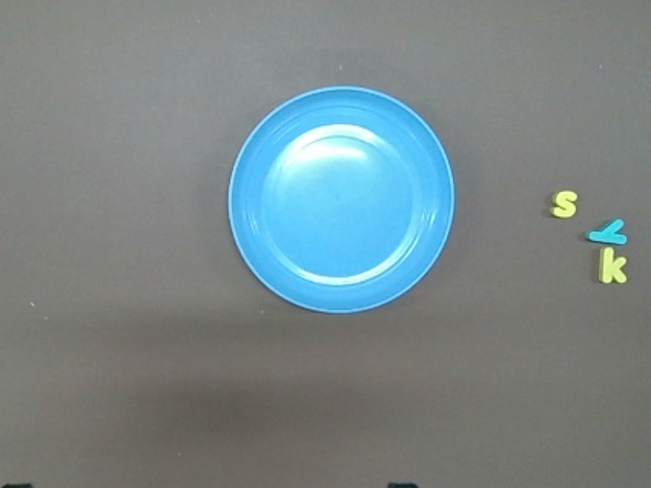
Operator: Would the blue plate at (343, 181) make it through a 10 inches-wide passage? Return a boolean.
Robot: true
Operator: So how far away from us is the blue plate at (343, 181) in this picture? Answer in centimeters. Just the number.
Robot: 53.3
